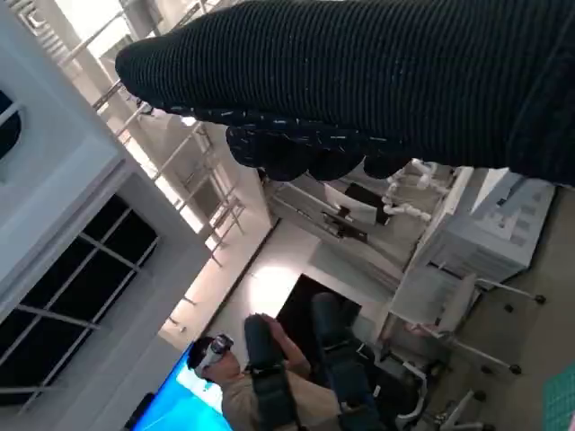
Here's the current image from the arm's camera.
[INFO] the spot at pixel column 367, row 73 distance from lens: 68 mm
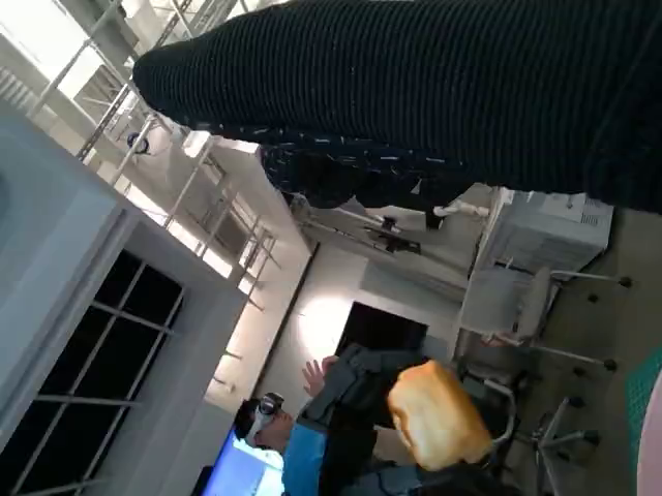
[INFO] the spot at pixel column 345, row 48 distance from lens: 70 mm
